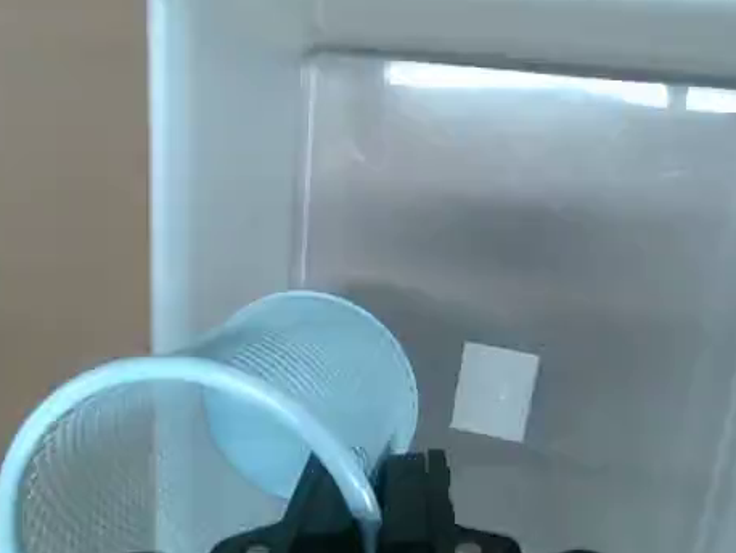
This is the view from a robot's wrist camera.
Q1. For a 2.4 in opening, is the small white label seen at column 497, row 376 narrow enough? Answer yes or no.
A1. Yes.

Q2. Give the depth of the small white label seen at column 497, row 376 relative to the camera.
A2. Maybe 299 mm.

